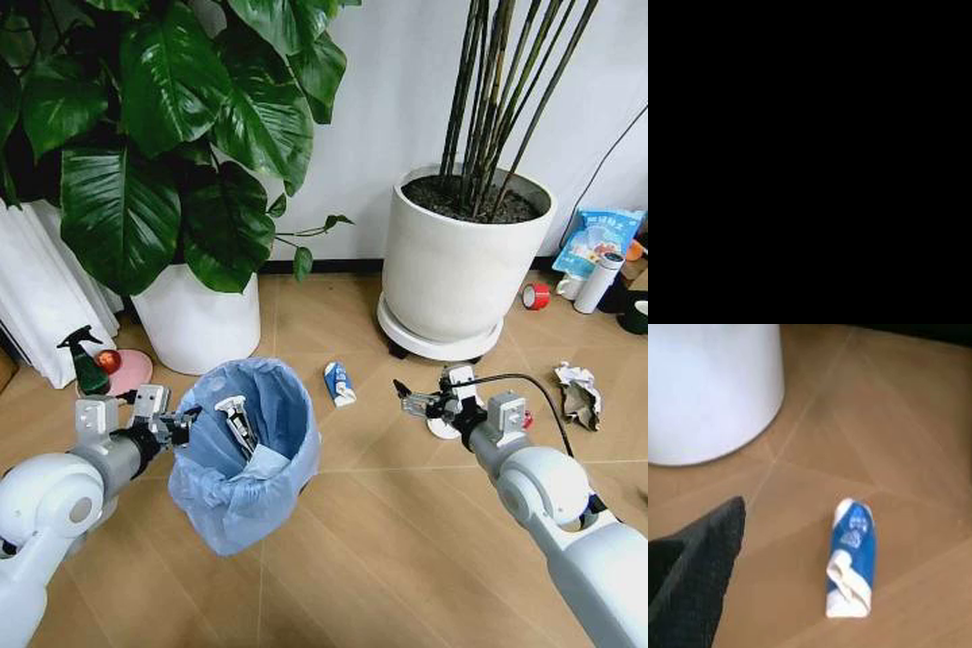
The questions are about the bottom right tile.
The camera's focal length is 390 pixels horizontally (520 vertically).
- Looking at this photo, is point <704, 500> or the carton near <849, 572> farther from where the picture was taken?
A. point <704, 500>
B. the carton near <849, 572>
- A. point <704, 500>
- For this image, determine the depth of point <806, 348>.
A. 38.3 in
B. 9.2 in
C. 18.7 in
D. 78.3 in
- A. 38.3 in
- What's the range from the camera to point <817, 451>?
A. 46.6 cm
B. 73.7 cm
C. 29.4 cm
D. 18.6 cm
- B. 73.7 cm
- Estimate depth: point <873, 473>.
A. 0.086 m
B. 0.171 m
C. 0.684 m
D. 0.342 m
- C. 0.684 m
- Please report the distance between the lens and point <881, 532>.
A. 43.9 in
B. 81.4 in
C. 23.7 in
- C. 23.7 in
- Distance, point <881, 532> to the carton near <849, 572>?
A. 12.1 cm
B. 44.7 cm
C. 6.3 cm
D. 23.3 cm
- A. 12.1 cm
